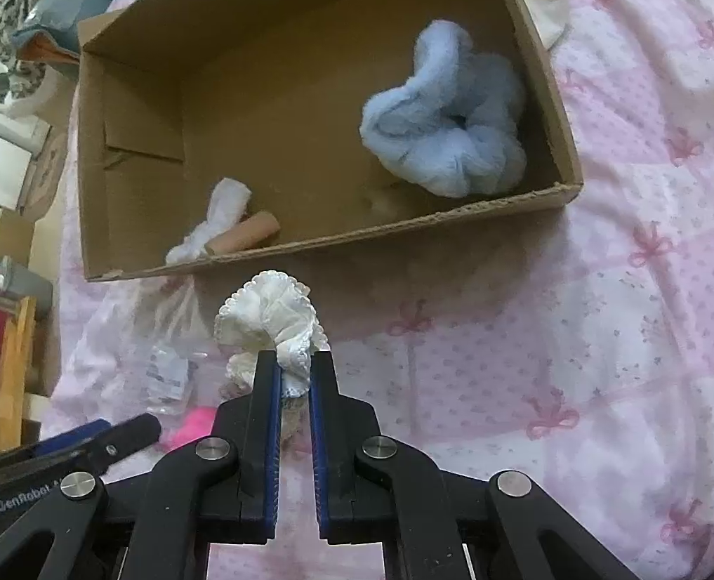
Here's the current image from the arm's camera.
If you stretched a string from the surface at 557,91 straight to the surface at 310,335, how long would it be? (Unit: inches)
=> 4.6 in.
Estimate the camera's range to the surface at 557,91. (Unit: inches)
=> 4.9 in.
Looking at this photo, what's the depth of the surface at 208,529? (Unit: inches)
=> 2.6 in.
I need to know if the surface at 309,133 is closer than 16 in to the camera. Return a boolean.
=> True
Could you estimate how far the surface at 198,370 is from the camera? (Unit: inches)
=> 11.3 in.
